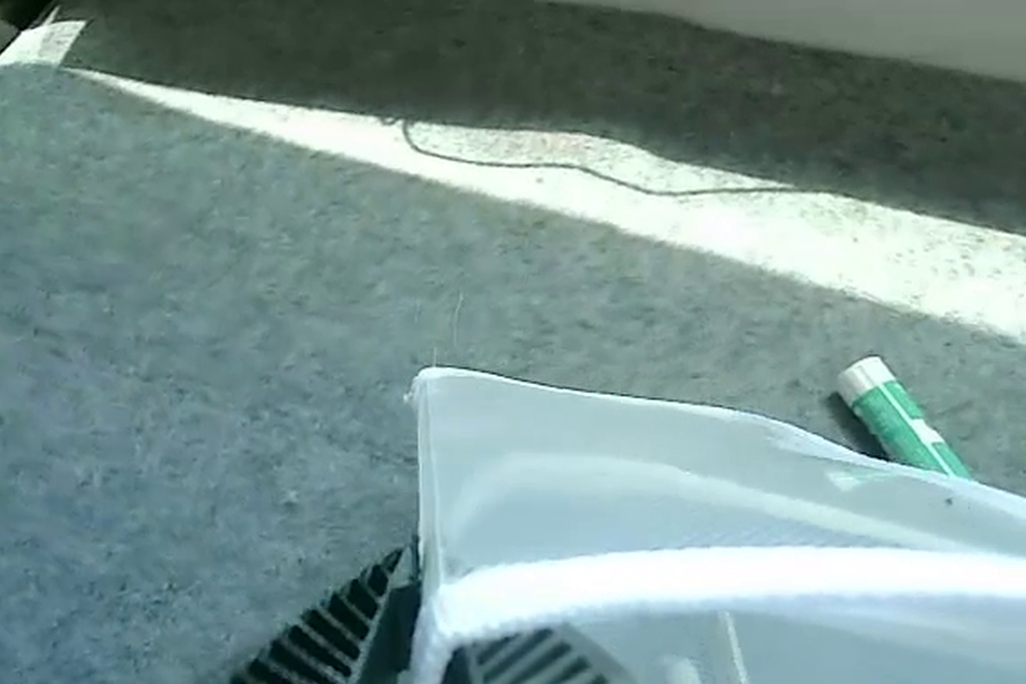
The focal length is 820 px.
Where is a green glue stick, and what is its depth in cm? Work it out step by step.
Pixel: (871, 389)
Edge pixels: (882, 443), (922, 412)
Apparent span = √((922 - 882)² + (443 - 412)²) = 51 px
Real span ≈ 1.9 cm
Distance from the camera = focal length · real span / apparent span = 820 · 1.9 / 51 = 30.5 cm
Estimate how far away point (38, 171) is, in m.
0.448
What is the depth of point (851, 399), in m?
0.327
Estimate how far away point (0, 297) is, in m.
0.409
